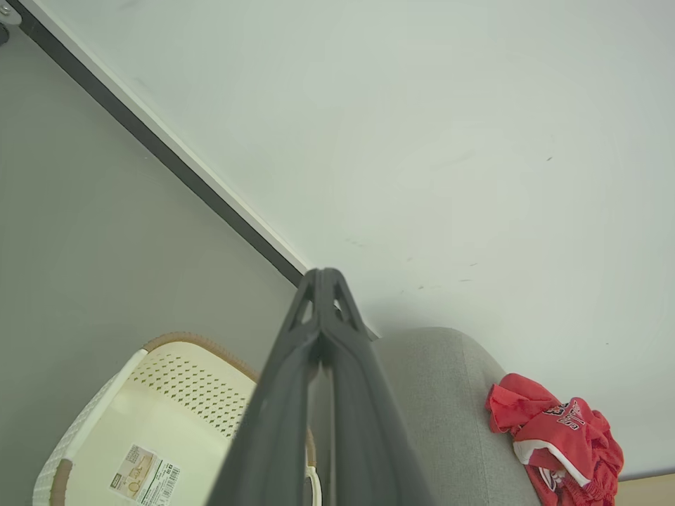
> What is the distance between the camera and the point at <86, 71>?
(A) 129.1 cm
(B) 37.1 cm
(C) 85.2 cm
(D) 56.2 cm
(D) 56.2 cm
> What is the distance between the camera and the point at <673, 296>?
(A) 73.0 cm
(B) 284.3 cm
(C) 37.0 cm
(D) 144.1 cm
(A) 73.0 cm
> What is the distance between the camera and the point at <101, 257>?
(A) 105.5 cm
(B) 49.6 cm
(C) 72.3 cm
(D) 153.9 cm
(B) 49.6 cm
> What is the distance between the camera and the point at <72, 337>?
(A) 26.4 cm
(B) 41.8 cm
(B) 41.8 cm
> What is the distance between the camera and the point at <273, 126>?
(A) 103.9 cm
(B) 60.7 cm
(B) 60.7 cm
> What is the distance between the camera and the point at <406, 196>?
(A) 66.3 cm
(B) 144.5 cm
(A) 66.3 cm
